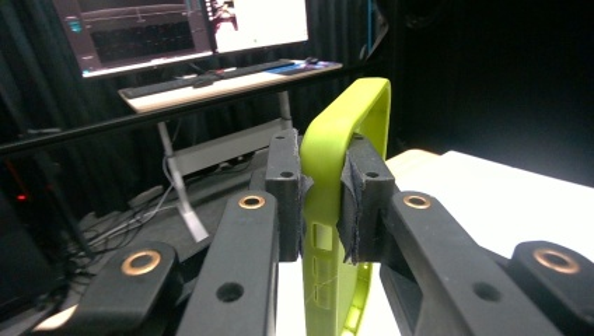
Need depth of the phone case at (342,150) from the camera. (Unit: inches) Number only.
3.8
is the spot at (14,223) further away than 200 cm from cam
no
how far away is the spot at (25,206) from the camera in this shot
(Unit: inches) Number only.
47.5
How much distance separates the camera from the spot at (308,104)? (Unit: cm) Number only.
255.8
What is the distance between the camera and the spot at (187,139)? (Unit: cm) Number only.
198.5
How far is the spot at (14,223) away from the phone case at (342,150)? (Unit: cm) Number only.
148.8
